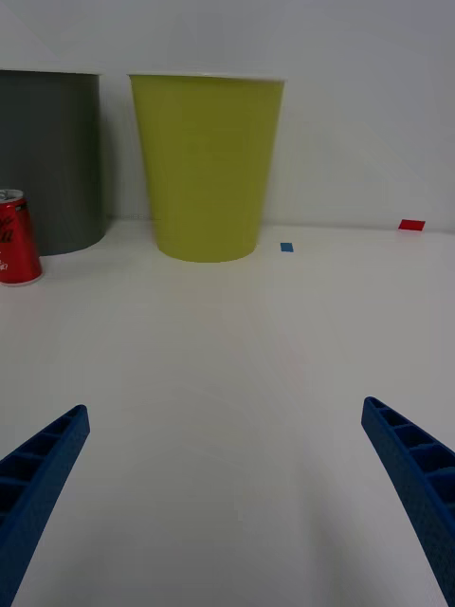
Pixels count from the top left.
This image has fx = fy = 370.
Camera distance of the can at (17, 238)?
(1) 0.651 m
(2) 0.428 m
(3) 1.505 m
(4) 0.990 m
2
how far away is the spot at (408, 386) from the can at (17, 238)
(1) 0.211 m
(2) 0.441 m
2
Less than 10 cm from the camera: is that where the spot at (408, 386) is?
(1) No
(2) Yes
1
